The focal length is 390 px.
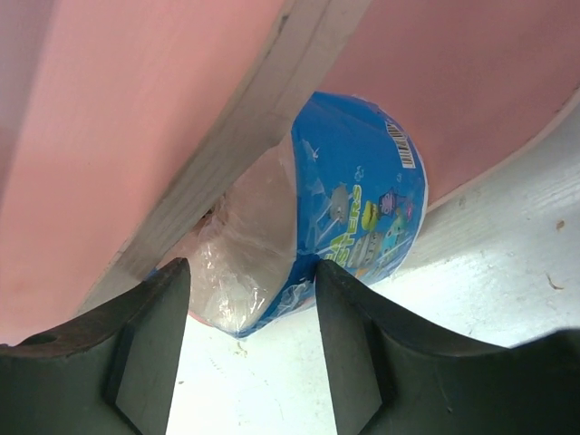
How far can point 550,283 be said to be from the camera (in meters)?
0.20

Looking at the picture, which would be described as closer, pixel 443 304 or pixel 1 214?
pixel 1 214

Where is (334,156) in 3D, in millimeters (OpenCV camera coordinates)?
(15, -21, 139)

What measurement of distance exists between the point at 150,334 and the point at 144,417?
0.02 m

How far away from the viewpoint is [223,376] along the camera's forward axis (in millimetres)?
385

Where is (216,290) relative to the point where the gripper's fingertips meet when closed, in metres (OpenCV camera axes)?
(-0.015, 0.011, 0.005)

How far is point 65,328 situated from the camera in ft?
0.25

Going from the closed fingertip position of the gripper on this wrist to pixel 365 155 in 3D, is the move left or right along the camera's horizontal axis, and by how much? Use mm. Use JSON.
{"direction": "right", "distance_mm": 43}

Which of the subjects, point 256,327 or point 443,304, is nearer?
point 256,327

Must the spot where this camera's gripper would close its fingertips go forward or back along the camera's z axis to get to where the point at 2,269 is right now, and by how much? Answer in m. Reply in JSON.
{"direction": "forward", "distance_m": 0.035}

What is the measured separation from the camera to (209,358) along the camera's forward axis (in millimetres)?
397

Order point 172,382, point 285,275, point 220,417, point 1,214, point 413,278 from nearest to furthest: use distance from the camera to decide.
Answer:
point 172,382, point 285,275, point 1,214, point 413,278, point 220,417

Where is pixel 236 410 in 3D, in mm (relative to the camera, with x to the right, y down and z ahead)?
(-53, 186, 375)

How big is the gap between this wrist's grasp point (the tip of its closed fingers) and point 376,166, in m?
0.06

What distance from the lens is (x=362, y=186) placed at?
0.487 feet

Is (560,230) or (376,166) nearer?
(376,166)

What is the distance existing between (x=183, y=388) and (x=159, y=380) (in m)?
0.38

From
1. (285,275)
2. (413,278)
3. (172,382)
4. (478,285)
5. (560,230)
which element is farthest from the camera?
(413,278)

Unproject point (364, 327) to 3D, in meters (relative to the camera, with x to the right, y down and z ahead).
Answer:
(0.015, 0.023, 0.084)

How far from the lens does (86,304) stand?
12.7 cm

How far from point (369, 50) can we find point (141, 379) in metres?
0.21

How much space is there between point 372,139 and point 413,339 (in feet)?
0.32

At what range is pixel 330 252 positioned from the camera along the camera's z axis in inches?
5.73

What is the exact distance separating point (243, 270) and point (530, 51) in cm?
15.4

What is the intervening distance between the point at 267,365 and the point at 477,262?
0.20m

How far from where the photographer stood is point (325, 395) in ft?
0.98

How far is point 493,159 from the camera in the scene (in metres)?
0.19
